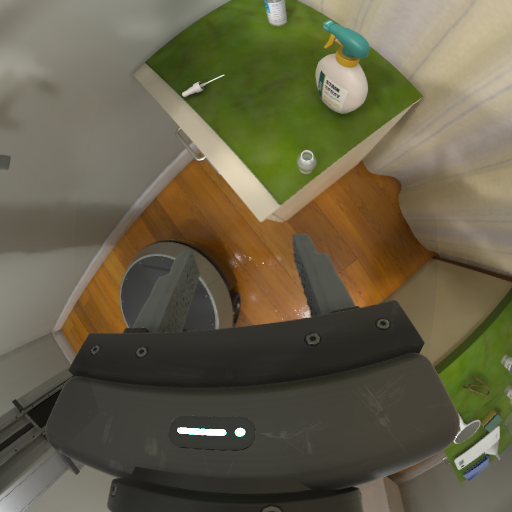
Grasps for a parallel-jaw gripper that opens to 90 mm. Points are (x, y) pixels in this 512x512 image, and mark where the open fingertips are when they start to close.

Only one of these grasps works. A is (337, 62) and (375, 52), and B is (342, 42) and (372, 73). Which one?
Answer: A

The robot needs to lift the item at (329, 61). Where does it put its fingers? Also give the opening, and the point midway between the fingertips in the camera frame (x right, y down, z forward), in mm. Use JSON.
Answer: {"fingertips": [[318, 31], [366, 67]], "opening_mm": 85, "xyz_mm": [110, -266, 195]}

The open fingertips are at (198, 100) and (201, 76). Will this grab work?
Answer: Yes

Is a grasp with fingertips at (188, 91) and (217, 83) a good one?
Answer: No

